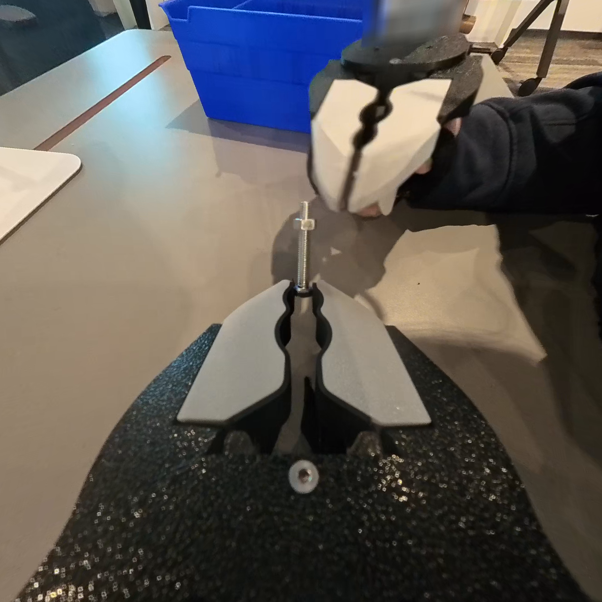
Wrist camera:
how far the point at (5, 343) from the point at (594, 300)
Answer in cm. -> 42.4
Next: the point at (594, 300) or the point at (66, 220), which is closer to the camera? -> point at (594, 300)
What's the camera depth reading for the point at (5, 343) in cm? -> 17.3
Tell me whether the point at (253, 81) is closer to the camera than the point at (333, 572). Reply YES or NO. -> NO.
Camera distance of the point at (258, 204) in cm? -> 25.1
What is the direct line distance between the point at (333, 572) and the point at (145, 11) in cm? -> 145.3
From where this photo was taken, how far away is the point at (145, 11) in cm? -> 88.1
